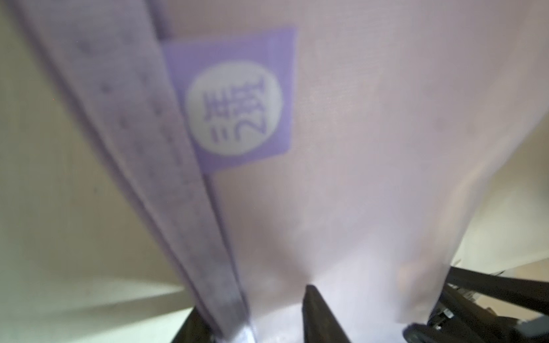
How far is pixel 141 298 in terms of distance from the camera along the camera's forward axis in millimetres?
77

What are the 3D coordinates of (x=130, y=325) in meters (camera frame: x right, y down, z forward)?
(-0.054, 0.054, 0.080)

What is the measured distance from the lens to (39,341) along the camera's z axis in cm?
6.6

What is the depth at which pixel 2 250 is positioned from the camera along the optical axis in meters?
0.048

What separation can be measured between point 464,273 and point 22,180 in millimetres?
219

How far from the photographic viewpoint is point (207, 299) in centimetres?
8.9

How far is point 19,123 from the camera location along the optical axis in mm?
42

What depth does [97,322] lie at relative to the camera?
7.3 centimetres

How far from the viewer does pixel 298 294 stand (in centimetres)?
12.1

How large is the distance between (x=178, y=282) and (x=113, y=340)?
0.101ft

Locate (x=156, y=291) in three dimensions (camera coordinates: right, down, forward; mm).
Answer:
(-44, 41, 79)

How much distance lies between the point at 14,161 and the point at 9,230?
0.051 feet

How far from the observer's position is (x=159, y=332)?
0.088 m

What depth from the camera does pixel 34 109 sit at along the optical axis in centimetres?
4.3

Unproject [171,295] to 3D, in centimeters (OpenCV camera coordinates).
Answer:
(-4.0, 4.5, 8.3)
